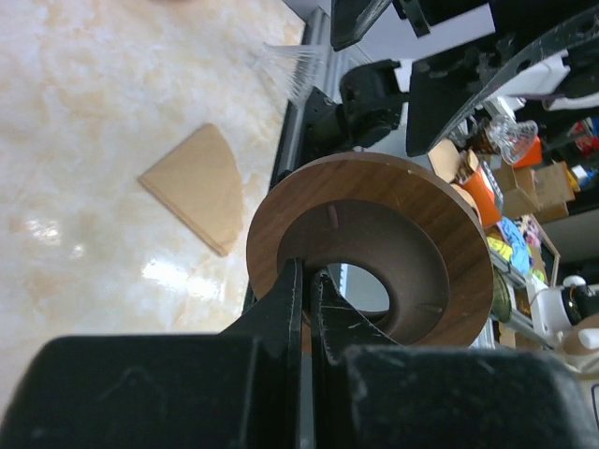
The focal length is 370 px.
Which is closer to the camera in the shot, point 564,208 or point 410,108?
point 410,108

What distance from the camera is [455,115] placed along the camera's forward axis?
0.205 meters

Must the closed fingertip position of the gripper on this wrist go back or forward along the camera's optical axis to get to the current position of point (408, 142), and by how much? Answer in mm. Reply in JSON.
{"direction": "forward", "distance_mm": 67}

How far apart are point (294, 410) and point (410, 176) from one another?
0.279 ft

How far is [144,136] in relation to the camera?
0.365 meters

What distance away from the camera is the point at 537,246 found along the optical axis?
1.817 meters

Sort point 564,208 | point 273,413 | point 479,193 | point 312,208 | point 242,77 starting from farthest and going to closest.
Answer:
1. point 564,208
2. point 479,193
3. point 242,77
4. point 312,208
5. point 273,413

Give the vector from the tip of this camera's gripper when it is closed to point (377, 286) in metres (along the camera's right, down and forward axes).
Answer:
(0.109, 0.073, 0.396)

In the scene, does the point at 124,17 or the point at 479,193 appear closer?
the point at 124,17

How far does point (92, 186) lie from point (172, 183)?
74 mm

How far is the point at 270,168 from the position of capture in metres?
0.474

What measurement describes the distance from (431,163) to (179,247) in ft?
2.136

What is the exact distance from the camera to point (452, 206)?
118 millimetres

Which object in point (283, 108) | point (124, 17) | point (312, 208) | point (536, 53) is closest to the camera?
point (312, 208)

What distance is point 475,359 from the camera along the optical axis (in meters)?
0.033

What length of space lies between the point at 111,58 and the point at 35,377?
1.363 feet

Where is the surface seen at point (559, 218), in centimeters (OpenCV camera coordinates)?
(182.9, -4.9, 259.5)

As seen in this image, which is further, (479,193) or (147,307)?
(479,193)

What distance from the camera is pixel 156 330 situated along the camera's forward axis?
318 mm

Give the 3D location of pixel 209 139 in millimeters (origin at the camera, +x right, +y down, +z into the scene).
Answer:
(-108, -97, 415)

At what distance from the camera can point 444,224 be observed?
0.397 ft

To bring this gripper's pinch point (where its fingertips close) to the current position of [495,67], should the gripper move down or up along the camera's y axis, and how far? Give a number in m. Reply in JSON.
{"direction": "up", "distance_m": 0.108}

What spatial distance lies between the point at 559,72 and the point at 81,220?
0.522 metres

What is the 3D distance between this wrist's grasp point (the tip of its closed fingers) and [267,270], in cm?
1.7

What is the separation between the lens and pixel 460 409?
3.0 cm

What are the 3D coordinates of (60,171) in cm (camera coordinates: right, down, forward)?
(-20.4, -4.5, 30.2)

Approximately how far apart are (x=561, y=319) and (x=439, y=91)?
2.524 feet
